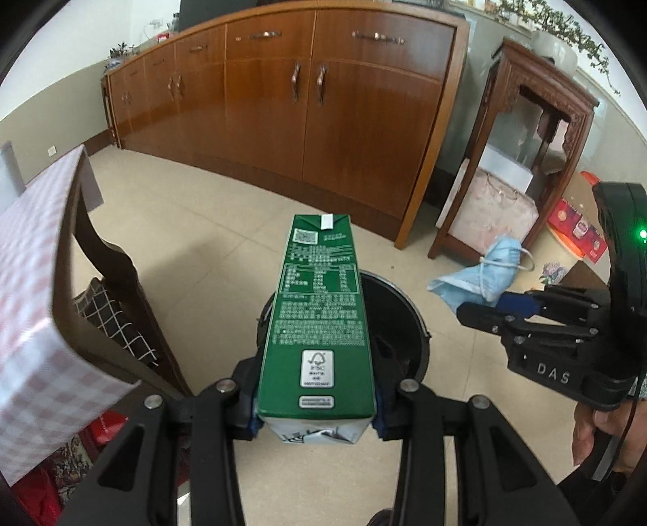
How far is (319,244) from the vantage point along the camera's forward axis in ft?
0.455

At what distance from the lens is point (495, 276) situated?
0.446 feet

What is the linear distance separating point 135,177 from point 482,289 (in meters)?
1.620

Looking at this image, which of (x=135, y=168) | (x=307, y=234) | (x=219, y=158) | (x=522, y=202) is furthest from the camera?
(x=135, y=168)

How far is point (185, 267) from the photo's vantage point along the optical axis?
69.3 cm

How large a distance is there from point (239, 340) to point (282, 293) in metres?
0.504

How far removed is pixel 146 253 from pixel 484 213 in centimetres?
112.1

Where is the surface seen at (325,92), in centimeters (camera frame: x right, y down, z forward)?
(2.7, -54.0, 58.6)

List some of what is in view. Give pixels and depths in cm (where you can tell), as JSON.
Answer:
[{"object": "round black trash bin", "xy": [408, 323], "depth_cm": 37.7}, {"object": "carved dark wooden stand", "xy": [525, 153]}, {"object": "mask", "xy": [481, 271], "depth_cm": 14.6}, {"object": "long reddish-brown wooden cabinet", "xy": [307, 105], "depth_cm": 63.9}, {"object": "pale tiled floor", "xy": [226, 226], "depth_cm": 82.6}]

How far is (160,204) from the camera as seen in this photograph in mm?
906

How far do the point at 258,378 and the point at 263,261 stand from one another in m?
0.666

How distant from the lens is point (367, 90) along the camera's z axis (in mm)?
525

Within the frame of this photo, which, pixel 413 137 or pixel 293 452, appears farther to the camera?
pixel 413 137

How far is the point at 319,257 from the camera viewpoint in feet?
0.427

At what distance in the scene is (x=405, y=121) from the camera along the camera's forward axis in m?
0.538

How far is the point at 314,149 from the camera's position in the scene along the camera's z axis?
74.5cm

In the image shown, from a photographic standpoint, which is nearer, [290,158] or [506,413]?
[506,413]

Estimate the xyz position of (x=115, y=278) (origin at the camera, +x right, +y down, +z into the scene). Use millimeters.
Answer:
(-519, 8, 485)
